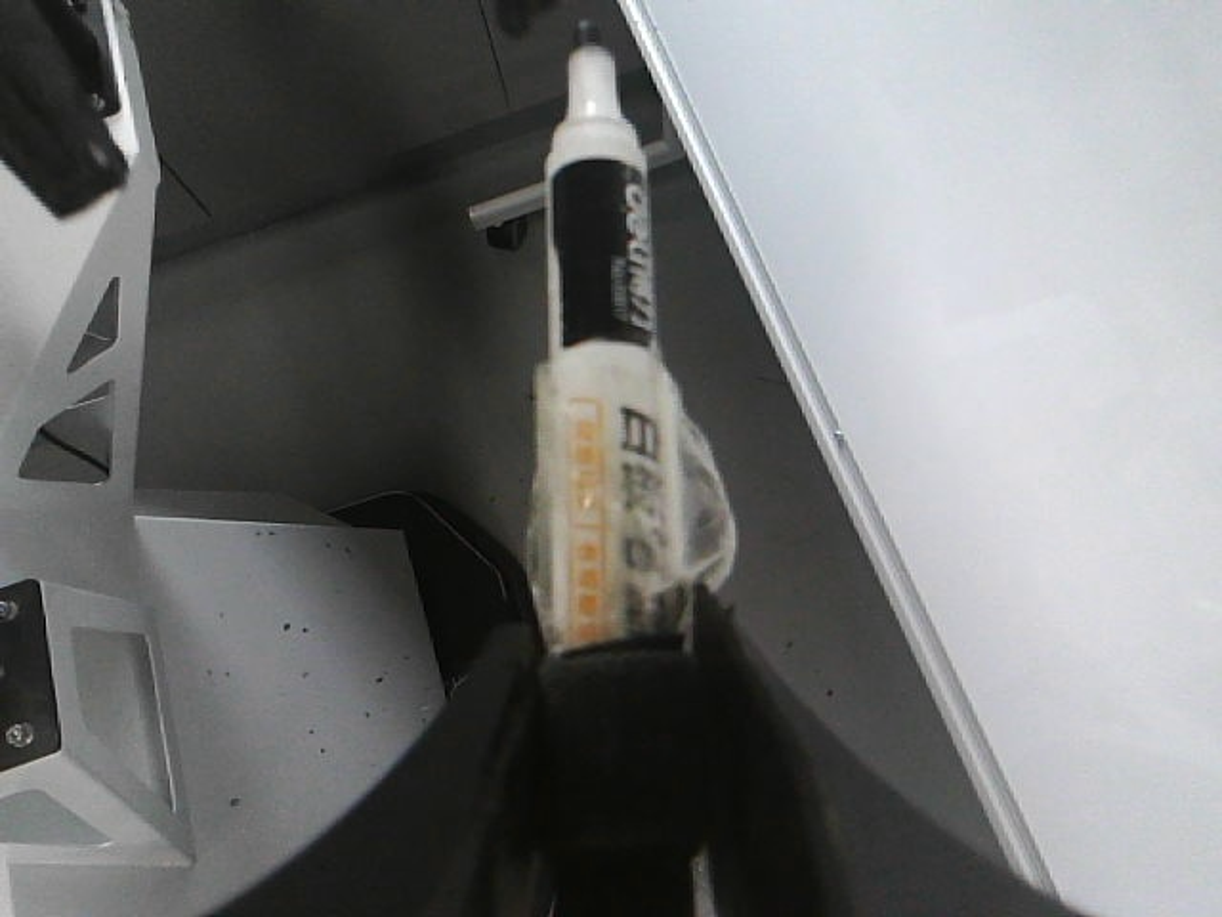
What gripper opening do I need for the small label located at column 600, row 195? Looks like 1.3 cm.
